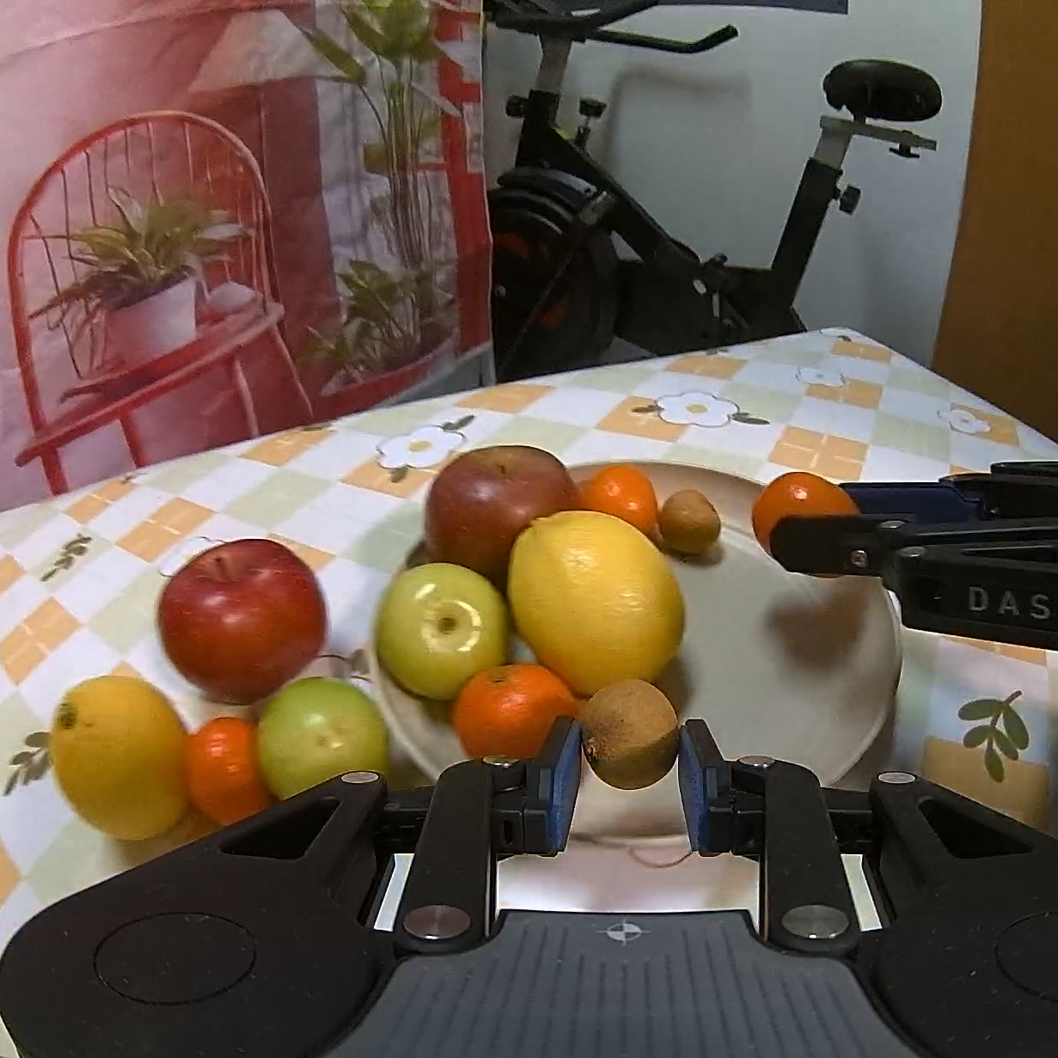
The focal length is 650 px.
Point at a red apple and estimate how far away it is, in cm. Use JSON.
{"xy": [240, 618], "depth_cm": 19.5}
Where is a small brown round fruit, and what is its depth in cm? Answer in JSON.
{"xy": [626, 719], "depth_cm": 15.0}
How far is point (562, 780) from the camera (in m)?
0.116
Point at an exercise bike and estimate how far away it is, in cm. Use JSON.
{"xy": [564, 292], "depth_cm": 125.3}
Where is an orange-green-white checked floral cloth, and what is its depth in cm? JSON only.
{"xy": [77, 599], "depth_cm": 26.7}
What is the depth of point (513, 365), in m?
1.409
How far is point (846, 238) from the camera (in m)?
1.179
